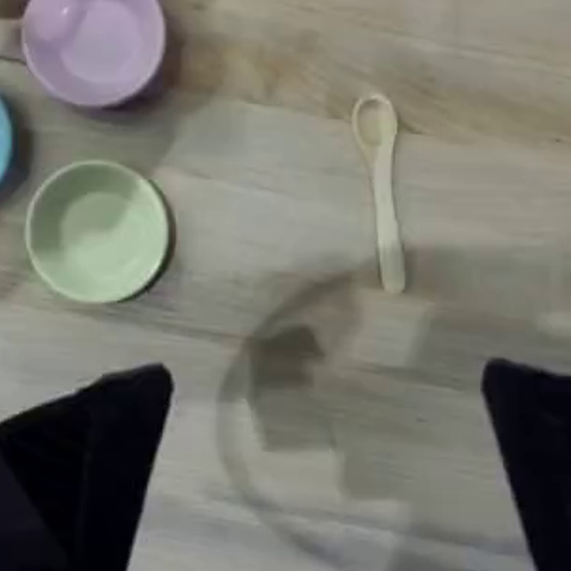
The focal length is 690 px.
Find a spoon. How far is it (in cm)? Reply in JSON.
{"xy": [380, 188], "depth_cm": 38.4}
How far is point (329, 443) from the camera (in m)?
0.396
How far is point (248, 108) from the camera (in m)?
0.387
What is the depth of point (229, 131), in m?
0.388
